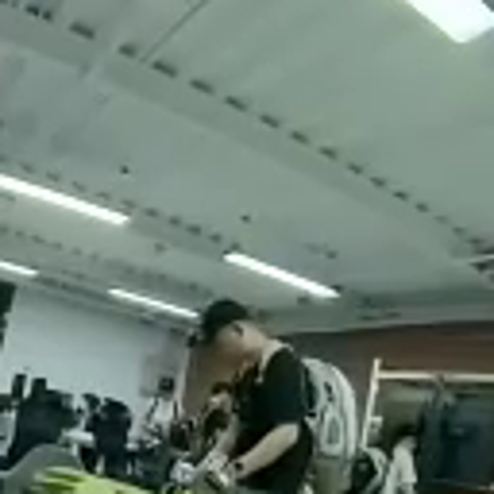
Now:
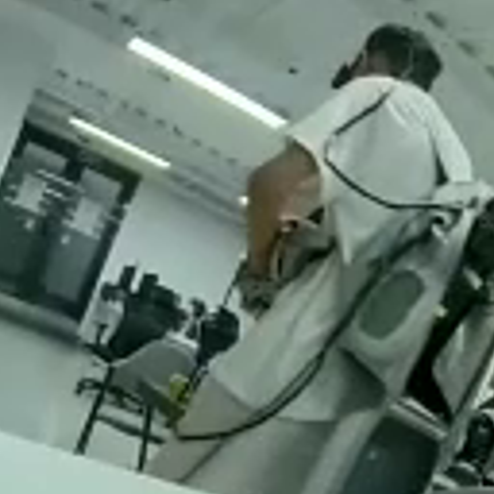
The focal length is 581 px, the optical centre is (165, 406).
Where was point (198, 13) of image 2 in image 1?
[30, 132]
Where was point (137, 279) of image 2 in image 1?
[27, 385]
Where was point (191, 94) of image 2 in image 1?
[38, 207]
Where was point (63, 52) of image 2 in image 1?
out of view
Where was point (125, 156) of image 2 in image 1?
out of view
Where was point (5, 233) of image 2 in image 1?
out of view
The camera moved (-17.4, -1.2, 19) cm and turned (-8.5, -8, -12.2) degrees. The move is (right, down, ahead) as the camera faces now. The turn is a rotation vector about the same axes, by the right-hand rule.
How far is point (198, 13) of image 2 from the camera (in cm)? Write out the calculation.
In image 1: (30, 132)
Lens distortion: too large to triangulate
Estimated depth ≈ 339.1 cm
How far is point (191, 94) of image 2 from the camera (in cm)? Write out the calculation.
In image 1: (38, 207)
Lens distortion: too large to triangulate
Estimated depth ≈ 414.8 cm
